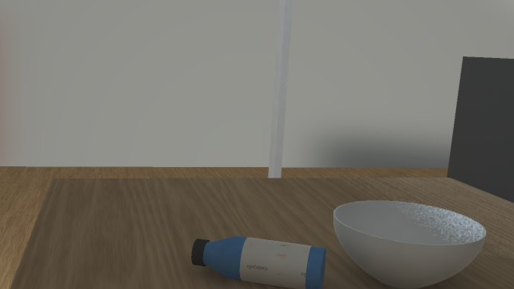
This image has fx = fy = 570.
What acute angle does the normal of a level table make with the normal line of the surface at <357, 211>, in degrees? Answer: 77
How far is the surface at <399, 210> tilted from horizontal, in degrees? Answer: 79
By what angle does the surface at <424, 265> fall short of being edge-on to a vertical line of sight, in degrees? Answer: 25
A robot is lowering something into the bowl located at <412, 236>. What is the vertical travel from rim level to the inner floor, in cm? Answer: 6.8
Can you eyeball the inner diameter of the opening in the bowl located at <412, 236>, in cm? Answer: 16.4
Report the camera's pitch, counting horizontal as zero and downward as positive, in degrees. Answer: 9
